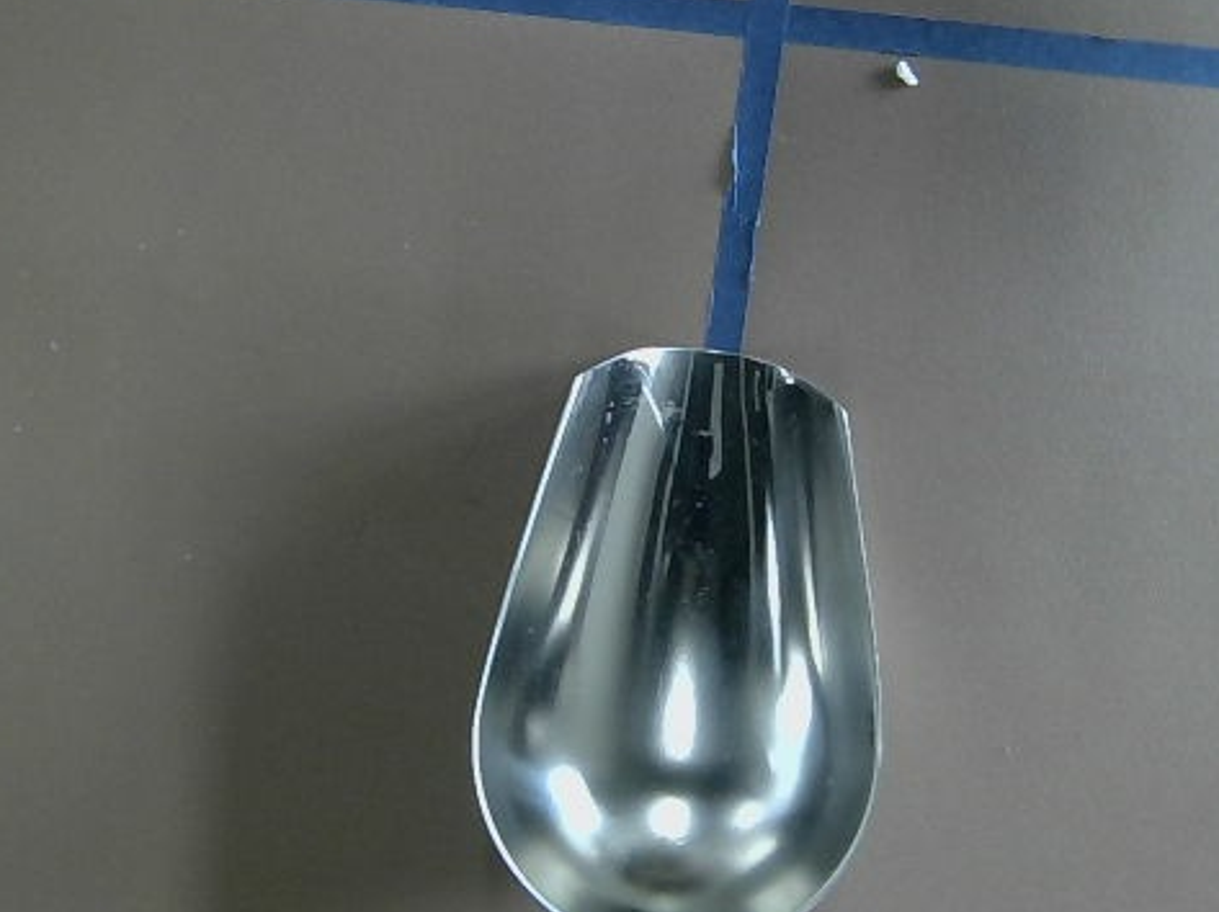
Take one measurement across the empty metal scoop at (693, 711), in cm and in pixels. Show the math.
Real span ≈ 9.8 cm
Opposite edges: (475, 711), (877, 711)
Span in the image = 877 - 475 = 402 px
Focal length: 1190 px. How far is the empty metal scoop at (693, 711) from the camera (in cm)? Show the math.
Depth = focal length · real span / span in the image = 1190 · 9.8 / 402 = 29.0 cm
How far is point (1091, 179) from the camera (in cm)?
31.4
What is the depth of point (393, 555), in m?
0.329
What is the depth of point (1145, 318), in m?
0.314
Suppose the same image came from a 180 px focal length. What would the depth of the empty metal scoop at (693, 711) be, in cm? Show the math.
Depth = focal length · real span / span in the image = 180 · 9.8 / 402 = 4.4 cm
